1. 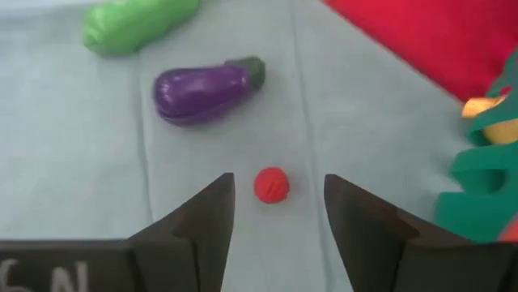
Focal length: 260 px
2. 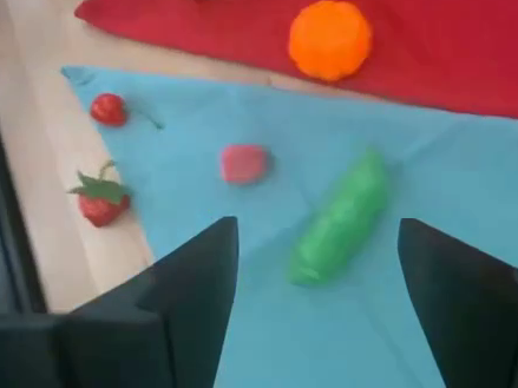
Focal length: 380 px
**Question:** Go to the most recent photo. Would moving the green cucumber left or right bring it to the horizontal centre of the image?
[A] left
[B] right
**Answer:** [A] left

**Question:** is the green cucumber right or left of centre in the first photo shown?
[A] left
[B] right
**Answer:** [A] left

